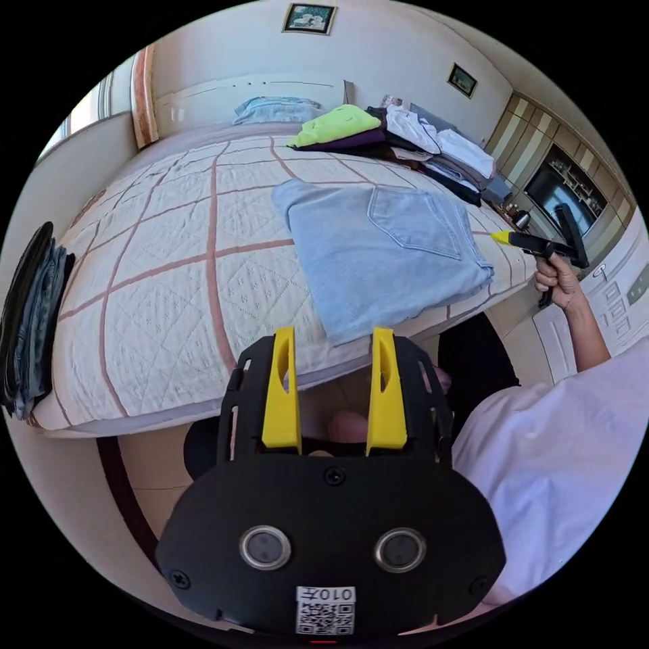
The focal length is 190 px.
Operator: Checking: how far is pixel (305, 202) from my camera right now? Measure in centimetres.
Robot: 26.0 centimetres
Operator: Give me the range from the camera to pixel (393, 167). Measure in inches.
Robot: 24.1 inches
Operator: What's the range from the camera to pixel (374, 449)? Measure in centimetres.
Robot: 6.2 centimetres
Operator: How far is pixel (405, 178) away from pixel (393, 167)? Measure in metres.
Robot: 0.136 metres
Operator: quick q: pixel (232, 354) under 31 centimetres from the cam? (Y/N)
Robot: Y
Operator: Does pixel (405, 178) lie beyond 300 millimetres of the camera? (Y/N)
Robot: Y
